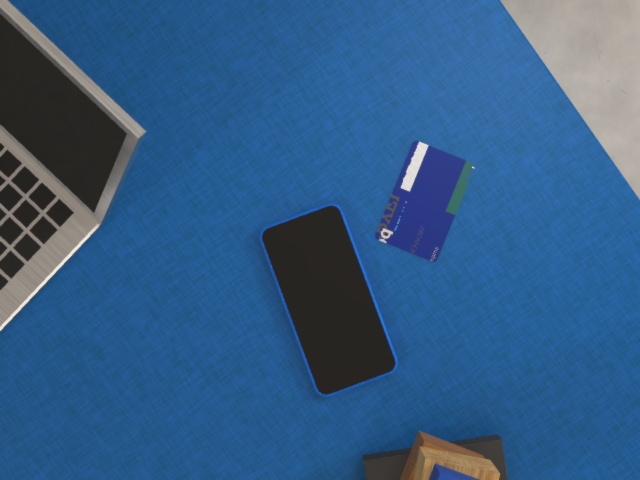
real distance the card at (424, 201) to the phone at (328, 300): 0.111 m
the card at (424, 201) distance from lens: 1.056 m
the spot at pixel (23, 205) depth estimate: 1.044 m
